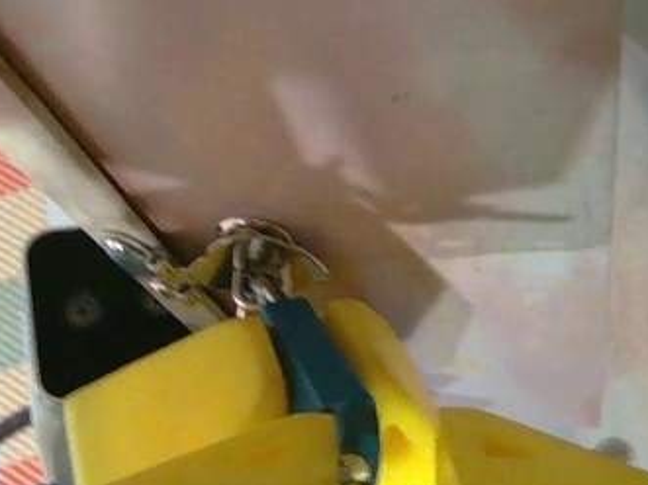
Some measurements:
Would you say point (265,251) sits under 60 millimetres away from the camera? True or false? False
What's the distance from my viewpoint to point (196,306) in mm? 128 millimetres
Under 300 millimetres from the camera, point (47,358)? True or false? True
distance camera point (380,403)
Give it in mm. 103 millimetres
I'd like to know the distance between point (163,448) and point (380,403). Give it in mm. 29 millimetres
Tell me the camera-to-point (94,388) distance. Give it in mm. 117 millimetres
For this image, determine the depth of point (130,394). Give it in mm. 112 millimetres
